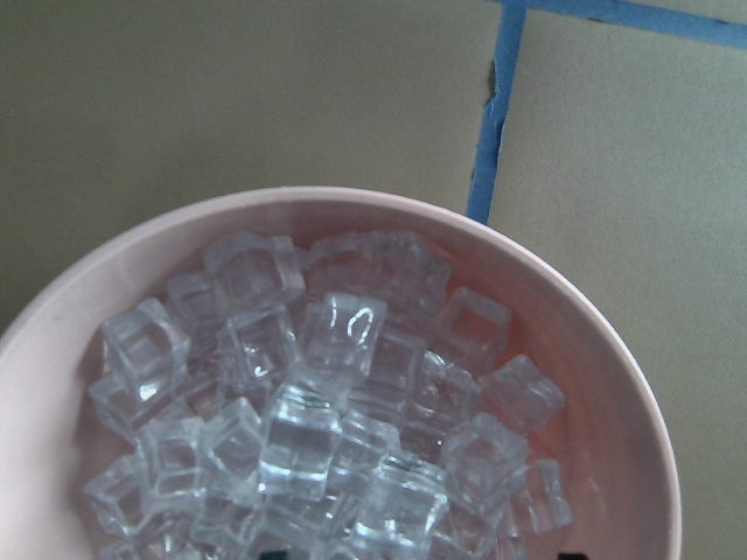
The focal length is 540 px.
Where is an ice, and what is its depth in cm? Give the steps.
Position in the image: (519, 396)
Edge pixels: (495, 371), (545, 421)
Size in pixels = √((545 − 495)² + (421 − 371)²) = 71 px
Real size ≈ 2.5 cm
Depth = focal length × real size ÷ size in pixels = 540 × 2.5 ÷ 71 = 19.0 cm
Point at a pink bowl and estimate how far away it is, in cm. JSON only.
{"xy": [611, 443], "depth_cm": 17.0}
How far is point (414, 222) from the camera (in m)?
0.148
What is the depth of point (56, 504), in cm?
18.3
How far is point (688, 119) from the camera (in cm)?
23.6
